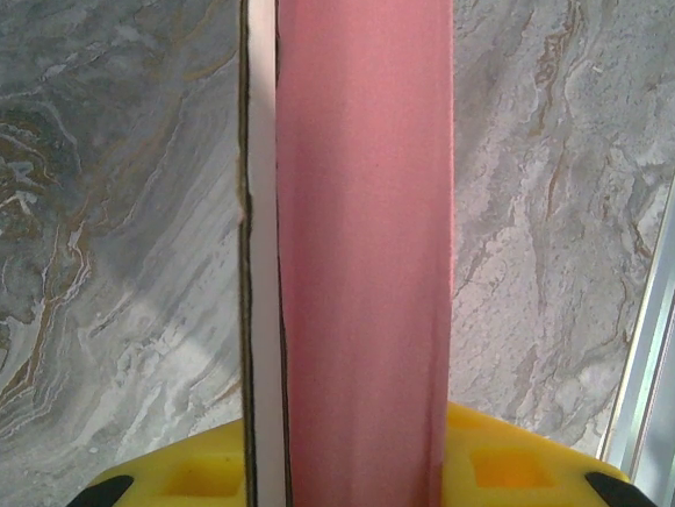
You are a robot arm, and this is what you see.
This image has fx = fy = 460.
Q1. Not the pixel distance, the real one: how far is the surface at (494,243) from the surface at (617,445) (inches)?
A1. approx. 4.8 in

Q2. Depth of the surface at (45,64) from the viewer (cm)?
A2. approx. 18.1 cm

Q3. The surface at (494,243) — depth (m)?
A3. approx. 0.213 m

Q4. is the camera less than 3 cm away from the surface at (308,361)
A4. no

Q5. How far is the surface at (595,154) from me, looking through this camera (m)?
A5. approx. 0.224 m

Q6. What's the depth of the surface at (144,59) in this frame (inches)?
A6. approx. 7.4 in

